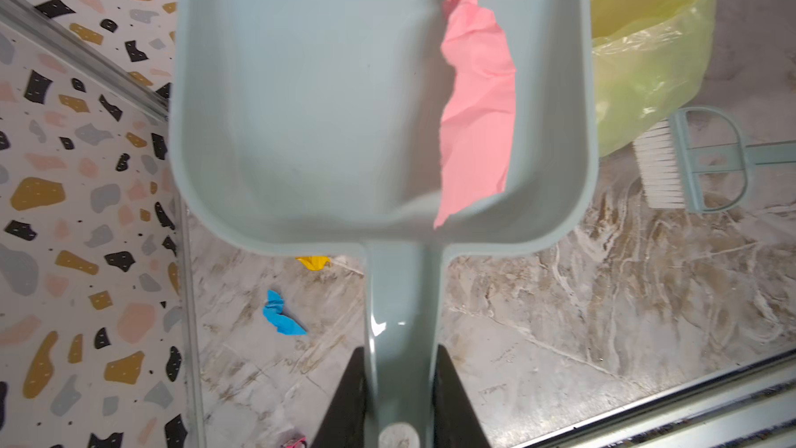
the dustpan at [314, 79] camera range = 10.2 cm
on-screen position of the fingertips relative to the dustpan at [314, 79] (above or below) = below
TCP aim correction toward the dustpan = 2.6 cm left, then 7.5 cm up
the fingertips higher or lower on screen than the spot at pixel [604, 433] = higher
